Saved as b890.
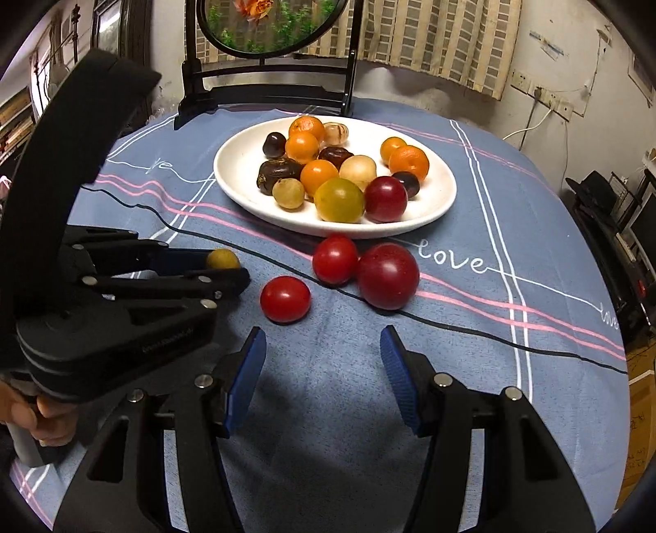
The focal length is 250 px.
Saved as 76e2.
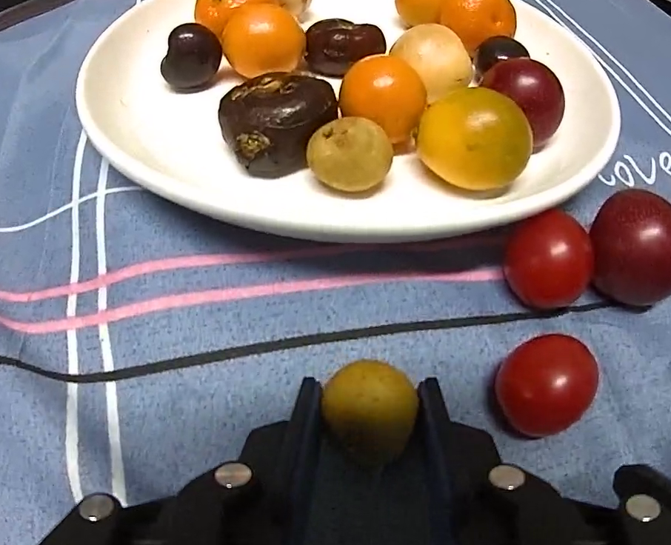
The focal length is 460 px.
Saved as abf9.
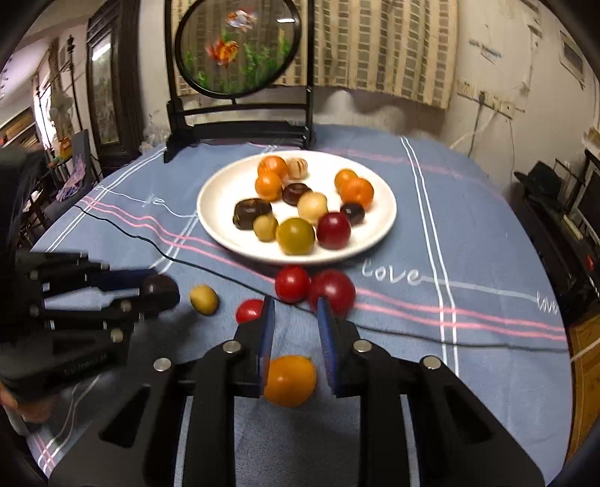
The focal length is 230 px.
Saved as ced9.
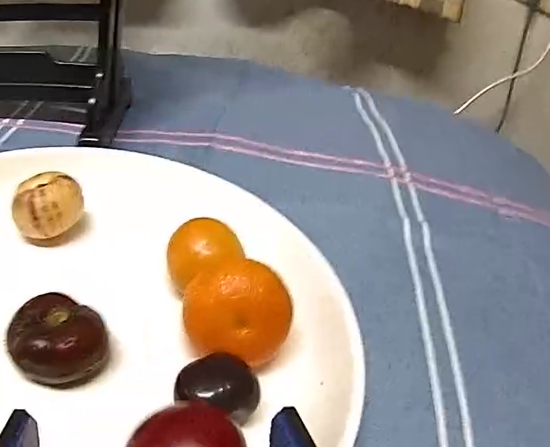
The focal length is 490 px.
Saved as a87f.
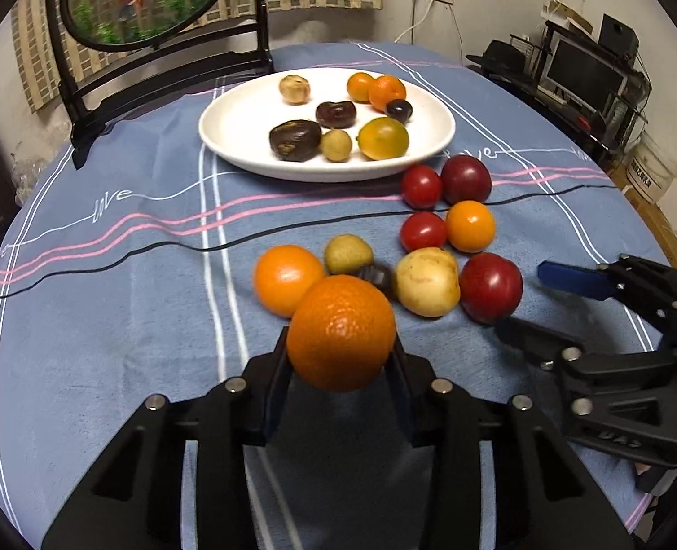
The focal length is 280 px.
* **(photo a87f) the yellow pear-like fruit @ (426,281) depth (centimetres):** 13
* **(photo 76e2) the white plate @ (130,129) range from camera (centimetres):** 17
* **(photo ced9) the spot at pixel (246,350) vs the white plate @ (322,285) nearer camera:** spot at pixel (246,350)
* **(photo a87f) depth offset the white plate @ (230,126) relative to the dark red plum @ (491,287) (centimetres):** 11
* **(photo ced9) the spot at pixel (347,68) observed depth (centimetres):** 98
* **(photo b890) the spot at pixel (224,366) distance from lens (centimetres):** 9
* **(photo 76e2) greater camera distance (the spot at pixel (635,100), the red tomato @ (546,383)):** spot at pixel (635,100)
